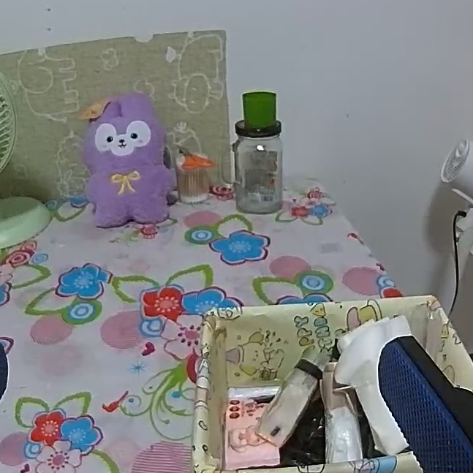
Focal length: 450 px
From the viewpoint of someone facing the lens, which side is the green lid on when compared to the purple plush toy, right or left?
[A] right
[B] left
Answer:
B
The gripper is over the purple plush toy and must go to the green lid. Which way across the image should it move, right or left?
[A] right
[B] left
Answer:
A
